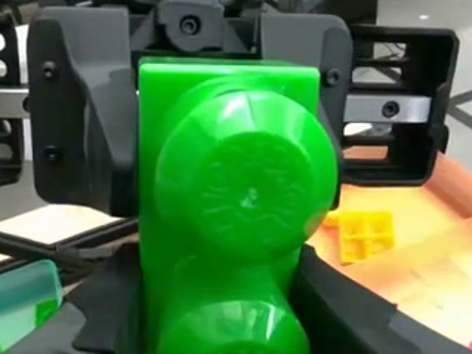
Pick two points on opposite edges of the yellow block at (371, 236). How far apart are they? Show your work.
Real span ≈ 6.6 cm
Endpoints: (338, 236), (394, 236)
Span in the image = 394 - 338 = 56 px
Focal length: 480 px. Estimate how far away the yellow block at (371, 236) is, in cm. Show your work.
Depth = focal length × real span / span in the image = 480 × 6.6 / 56 = 56.6 cm
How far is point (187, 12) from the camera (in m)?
0.161
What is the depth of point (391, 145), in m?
0.183
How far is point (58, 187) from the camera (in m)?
0.148
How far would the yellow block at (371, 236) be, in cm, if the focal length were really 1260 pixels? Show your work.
Depth = focal length × real span / span in the image = 1260 × 6.6 / 56 = 148.5 cm
